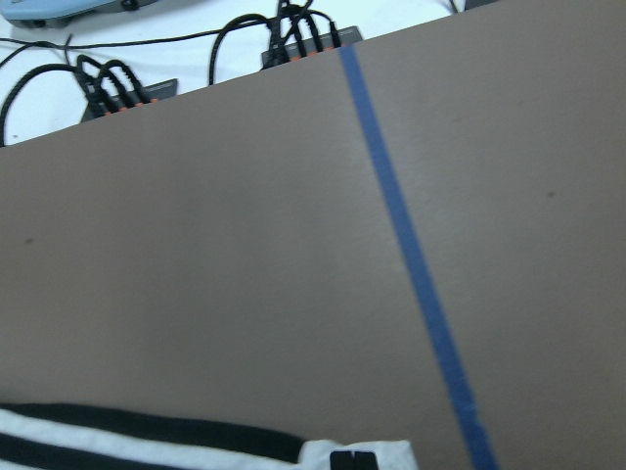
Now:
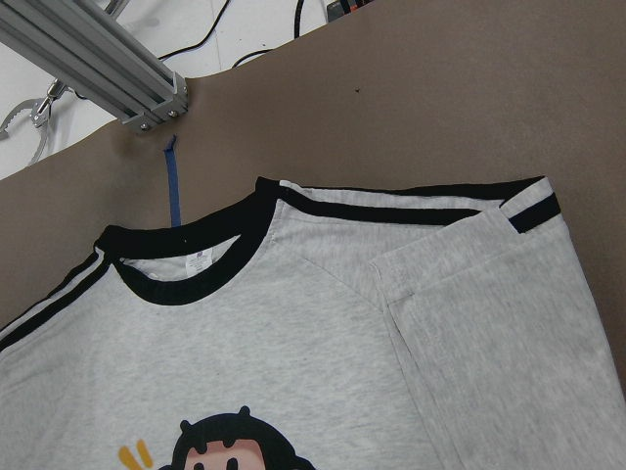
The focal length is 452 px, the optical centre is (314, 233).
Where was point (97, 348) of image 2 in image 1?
out of view
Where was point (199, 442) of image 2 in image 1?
out of view
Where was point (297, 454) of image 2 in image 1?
out of view
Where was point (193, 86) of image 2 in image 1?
out of view
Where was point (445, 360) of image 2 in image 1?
out of view
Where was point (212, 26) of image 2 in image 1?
out of view
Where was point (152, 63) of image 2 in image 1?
out of view
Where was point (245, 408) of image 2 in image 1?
out of view
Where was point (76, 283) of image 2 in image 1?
out of view
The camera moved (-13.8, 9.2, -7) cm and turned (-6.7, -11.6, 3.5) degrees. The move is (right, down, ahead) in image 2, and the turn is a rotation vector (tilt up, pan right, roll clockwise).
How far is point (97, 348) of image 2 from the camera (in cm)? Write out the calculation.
In image 1: out of view, so can't triangulate
Depth by eye ≈ 39.5 cm
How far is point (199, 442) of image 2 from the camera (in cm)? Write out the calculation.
In image 1: out of view, so can't triangulate
Depth by eye ≈ 33.5 cm
